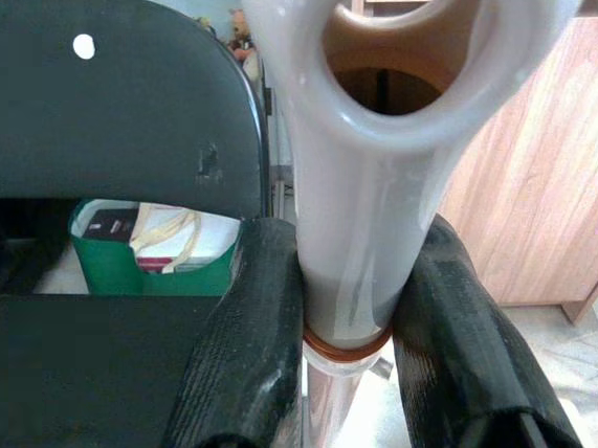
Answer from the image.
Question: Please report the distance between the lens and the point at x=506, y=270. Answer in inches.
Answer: 34.1 in

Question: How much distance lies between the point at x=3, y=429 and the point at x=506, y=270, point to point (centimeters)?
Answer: 84.3 cm

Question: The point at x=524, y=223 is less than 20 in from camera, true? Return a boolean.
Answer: false

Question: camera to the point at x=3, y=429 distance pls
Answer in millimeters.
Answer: 442 mm

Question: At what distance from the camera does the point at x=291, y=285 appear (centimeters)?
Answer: 7.5 cm

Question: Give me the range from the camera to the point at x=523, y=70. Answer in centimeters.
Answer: 6.3 cm

